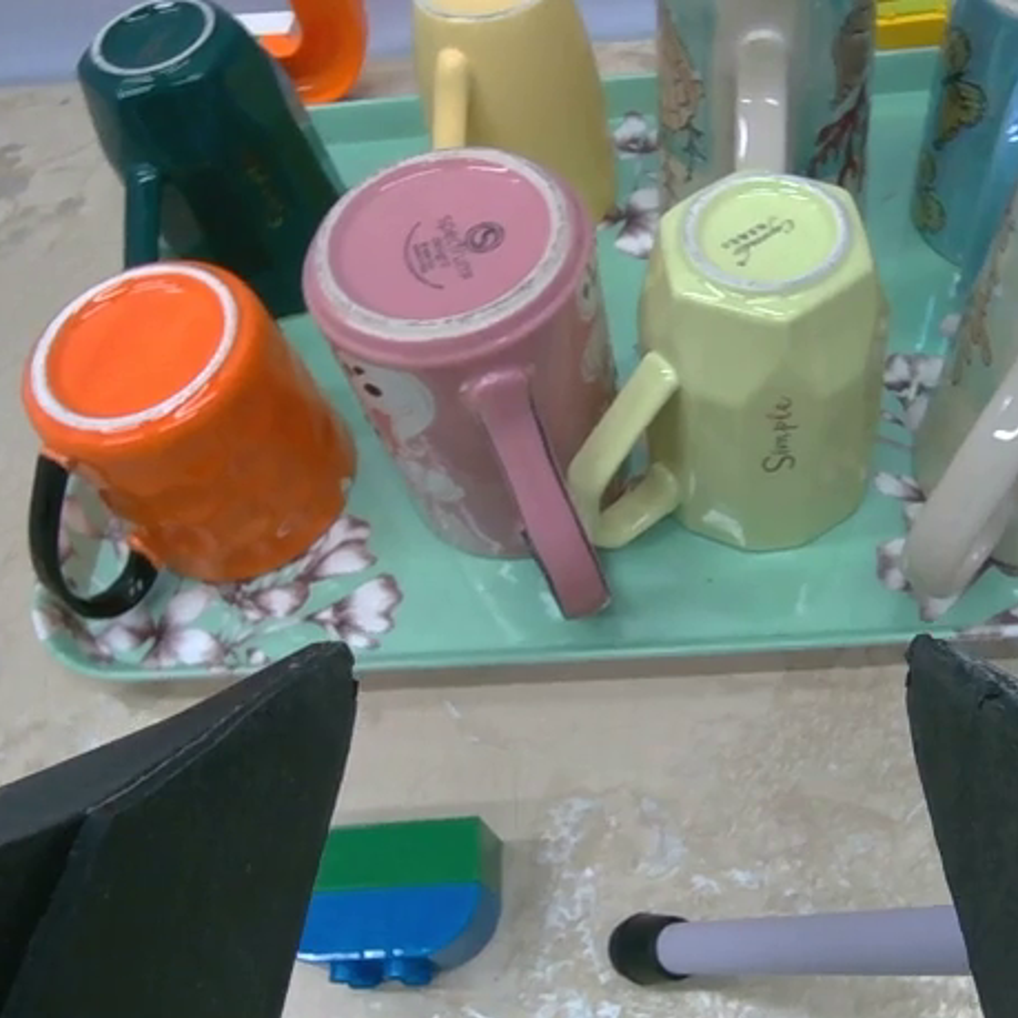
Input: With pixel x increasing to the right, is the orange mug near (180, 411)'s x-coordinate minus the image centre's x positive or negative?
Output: negative
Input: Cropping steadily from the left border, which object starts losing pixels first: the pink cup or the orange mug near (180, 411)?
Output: the orange mug
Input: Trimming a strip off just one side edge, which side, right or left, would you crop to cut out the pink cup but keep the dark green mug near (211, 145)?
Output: right
